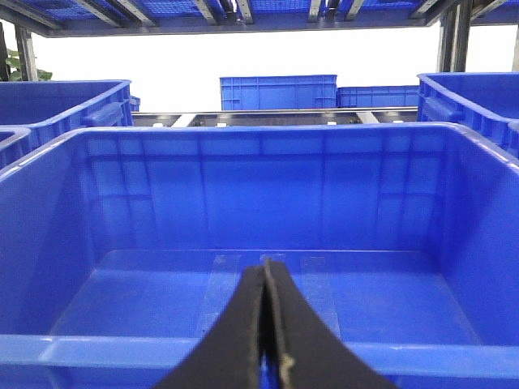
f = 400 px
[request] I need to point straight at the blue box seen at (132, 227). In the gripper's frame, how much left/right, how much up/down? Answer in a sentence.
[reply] Move the gripper 153mm to the left and 145mm down.
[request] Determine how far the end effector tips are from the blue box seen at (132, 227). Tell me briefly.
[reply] 397mm from the fingertips.
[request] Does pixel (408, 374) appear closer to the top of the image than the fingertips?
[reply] No.
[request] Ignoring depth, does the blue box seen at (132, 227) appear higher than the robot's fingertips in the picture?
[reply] Yes.
